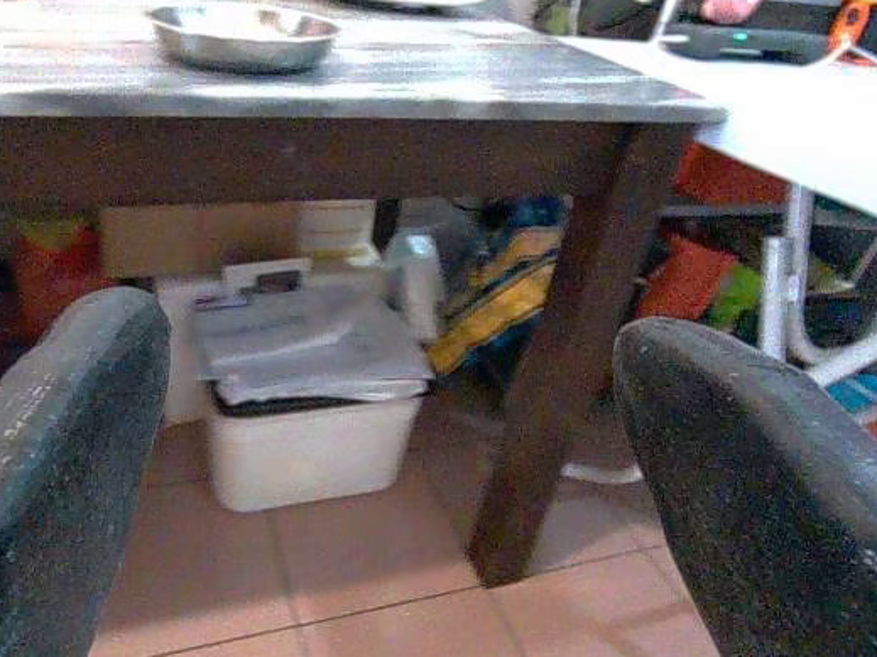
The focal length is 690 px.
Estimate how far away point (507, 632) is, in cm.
91.8
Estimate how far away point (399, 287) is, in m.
1.146
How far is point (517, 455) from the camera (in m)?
0.859
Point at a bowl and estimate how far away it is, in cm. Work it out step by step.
Pixel: (234, 46)
Endpoints: (157, 38), (335, 38)
Size in pixels = 335 - 157 = 178 px
Real size ≈ 13.1 cm
Depth = focal length · real size / size in pixels = 690 · 13.1 / 178 = 50.8 cm
